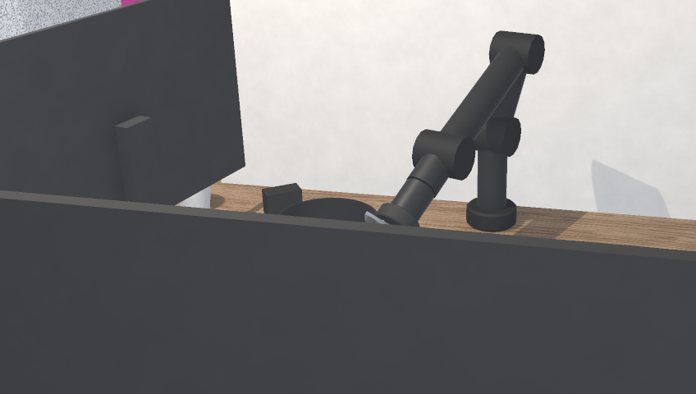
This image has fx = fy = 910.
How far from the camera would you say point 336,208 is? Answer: 1.57 meters
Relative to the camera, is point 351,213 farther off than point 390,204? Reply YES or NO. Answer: YES
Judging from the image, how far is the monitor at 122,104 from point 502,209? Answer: 0.69 meters
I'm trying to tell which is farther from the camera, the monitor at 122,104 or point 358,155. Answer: Point 358,155
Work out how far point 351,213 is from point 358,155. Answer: 0.49 meters
